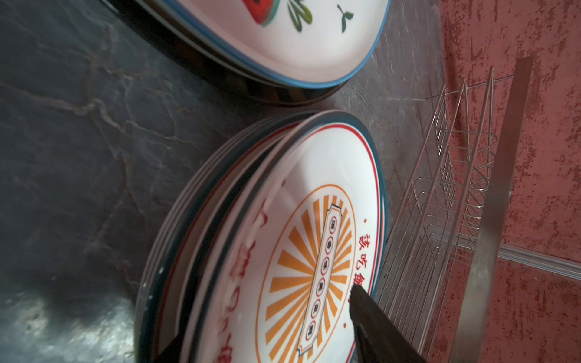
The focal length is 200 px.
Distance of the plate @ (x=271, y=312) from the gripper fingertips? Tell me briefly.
The gap between the jaw tips and the plate @ (x=271, y=312) is about 15 mm.
